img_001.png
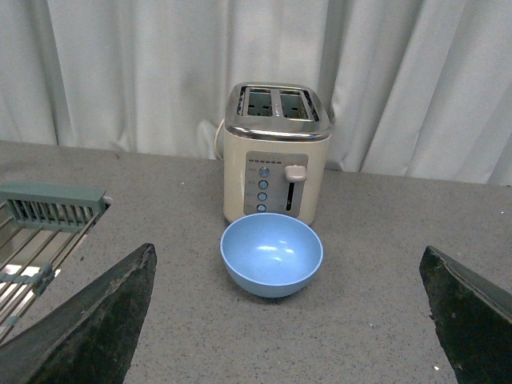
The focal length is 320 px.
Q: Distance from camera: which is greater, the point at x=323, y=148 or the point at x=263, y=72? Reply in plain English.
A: My answer is the point at x=263, y=72.
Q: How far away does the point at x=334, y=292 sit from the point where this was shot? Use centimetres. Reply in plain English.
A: Somewhere near 43.1 centimetres.
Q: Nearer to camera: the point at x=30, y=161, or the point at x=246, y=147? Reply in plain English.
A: The nearer one is the point at x=246, y=147.
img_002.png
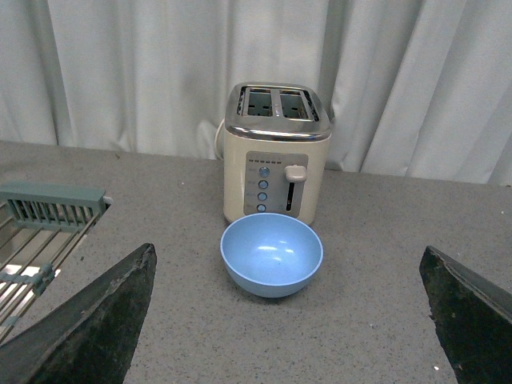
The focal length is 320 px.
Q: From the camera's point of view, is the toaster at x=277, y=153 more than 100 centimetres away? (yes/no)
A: no
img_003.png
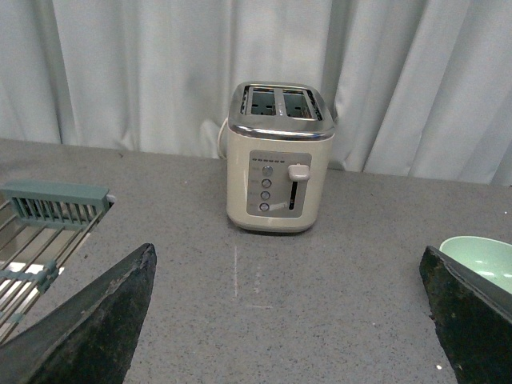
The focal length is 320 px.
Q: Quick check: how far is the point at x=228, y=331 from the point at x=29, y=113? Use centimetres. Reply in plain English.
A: Best guess: 69.1 centimetres.
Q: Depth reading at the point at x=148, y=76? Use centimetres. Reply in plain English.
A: 65.5 centimetres from the camera.
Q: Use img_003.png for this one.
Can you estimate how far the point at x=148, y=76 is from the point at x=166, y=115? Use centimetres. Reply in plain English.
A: Just about 8.5 centimetres.
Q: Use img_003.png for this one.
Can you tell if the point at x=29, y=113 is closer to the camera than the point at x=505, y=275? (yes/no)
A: no
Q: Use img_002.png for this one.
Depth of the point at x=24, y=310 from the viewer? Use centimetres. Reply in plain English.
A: 41.9 centimetres or so.
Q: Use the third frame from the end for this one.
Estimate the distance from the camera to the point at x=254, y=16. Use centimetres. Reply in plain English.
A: Roughly 57.8 centimetres.
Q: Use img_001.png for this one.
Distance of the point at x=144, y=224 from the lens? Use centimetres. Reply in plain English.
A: About 53.1 centimetres from the camera.
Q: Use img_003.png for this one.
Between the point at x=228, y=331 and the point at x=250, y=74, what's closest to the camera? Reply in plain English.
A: The point at x=228, y=331.
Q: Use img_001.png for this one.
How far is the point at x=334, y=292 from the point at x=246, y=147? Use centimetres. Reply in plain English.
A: About 22.9 centimetres.
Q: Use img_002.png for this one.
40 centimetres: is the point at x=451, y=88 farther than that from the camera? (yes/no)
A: yes
